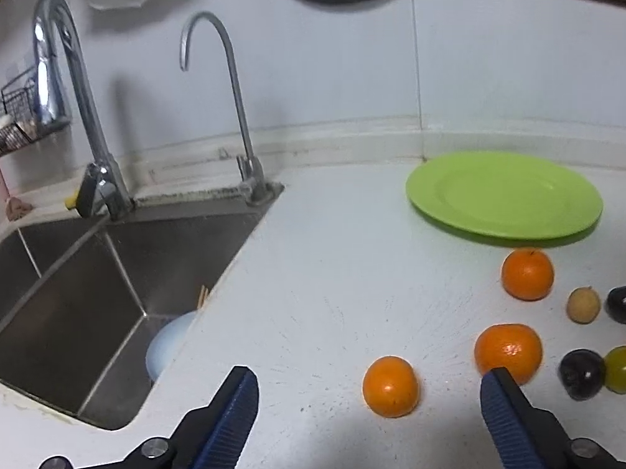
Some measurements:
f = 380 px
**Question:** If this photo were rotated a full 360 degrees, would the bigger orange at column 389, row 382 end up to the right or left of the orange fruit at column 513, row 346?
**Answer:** left

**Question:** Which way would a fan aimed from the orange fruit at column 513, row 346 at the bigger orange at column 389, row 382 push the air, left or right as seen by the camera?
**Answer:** left

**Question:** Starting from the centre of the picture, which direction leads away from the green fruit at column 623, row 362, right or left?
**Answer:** left

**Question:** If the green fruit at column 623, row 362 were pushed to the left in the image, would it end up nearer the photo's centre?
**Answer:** yes

